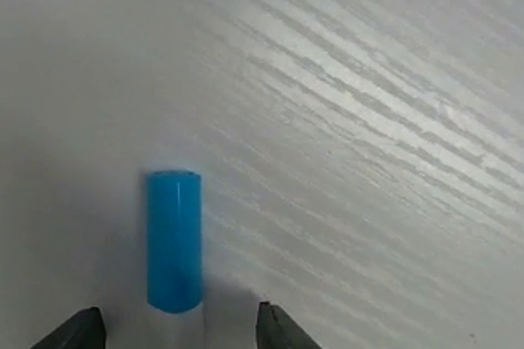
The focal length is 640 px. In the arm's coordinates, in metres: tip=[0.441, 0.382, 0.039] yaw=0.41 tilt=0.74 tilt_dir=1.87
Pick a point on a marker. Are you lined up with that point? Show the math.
Marker: pixel (173, 239)
Going straight down, the gripper lands at: (179, 318)
Error right in the picture ≈ -0.001 m
Error up in the picture ≈ 0.019 m
Picture right, in the arm's axes = (cos(yaw), sin(yaw)) = (cos(0.41), sin(0.41)) = (0.917, 0.399)
Picture up, in the arm's axes = (-sin(yaw), cos(yaw)) = (-0.399, 0.917)
Move = error right × picture right + error up × picture up = -0.001 × (0.917, 0.399) + 0.019 × (-0.399, 0.917) = (-0.008, 0.017) m
Goal = tip + move = (0.441, 0.382) + (-0.008, 0.017) = (0.433, 0.399) m
Length of the move = √((-0.008)² + 0.017²) = 0.019 m
Lined up (within 0.02 m)? 0.019 < 0.02, so yes
